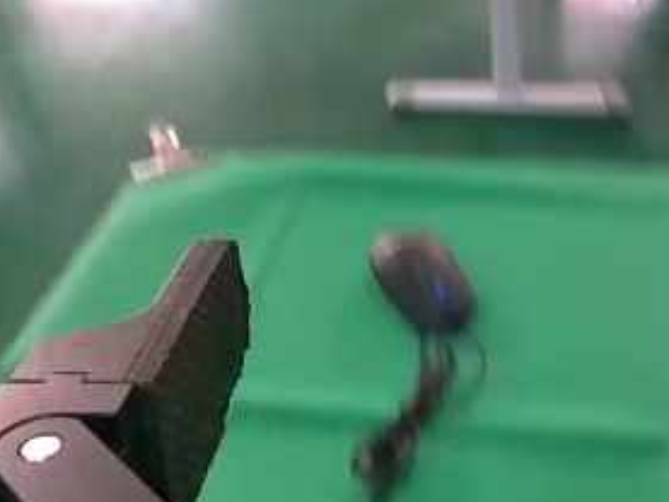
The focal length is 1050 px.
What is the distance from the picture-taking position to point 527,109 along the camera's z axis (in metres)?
2.326

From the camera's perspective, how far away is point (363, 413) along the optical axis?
2.411 ft

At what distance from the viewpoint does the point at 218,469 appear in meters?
0.716

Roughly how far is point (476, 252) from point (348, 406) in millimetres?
186

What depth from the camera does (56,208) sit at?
7.429 feet

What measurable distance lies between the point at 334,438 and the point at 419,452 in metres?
0.059

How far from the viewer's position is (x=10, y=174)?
2377 millimetres

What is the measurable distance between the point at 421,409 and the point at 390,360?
58 mm

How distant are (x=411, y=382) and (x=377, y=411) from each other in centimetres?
3.5

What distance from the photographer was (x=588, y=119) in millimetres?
2275

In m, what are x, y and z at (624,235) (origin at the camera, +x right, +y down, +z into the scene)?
(0.240, -0.013, 0.844)

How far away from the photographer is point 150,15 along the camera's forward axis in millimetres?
2884

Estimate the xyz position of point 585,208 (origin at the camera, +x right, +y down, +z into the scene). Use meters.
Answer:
(0.216, -0.036, 0.879)

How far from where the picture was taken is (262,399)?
29.83 inches

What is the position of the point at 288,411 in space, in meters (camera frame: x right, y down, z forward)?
(-0.028, 0.111, 0.746)

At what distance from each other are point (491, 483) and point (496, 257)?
22.5 centimetres

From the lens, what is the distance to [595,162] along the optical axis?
2146mm

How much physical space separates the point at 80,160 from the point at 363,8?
86.4 cm
